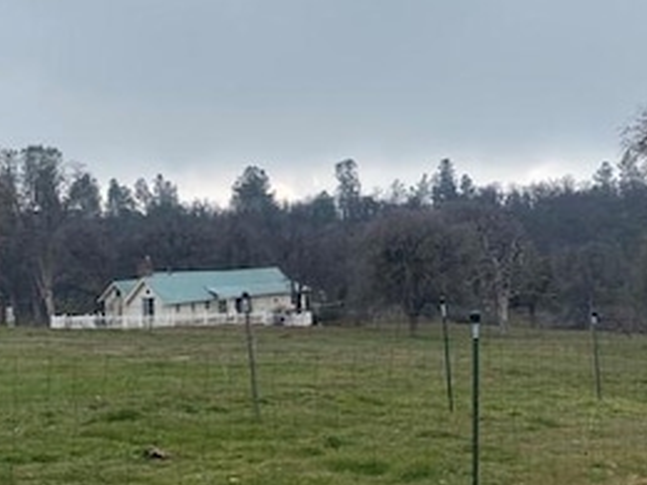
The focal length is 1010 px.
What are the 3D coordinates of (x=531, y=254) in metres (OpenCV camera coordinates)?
(13.39, 0.83, 63.46)

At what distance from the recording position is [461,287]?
5572 centimetres

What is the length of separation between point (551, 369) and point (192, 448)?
13081 mm

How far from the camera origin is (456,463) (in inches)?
442

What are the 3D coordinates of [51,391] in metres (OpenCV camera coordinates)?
(-4.12, 2.30, 16.22)

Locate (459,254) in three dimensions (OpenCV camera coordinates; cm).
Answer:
(746, 70, 5437)

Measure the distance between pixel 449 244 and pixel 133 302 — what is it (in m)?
31.4

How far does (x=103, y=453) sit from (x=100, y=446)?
14.8 inches

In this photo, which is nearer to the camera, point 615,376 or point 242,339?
point 615,376

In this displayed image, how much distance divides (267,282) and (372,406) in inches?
2457

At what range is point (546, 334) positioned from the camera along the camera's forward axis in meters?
40.5

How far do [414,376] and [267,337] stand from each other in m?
18.5

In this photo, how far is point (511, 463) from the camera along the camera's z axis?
1146 centimetres

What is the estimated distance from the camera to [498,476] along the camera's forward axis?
1075 centimetres

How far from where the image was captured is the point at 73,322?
6282cm

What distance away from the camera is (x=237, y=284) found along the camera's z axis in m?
78.0

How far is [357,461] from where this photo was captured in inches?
441

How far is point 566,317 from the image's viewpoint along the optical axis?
66957 millimetres

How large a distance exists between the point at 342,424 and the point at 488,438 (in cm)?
200
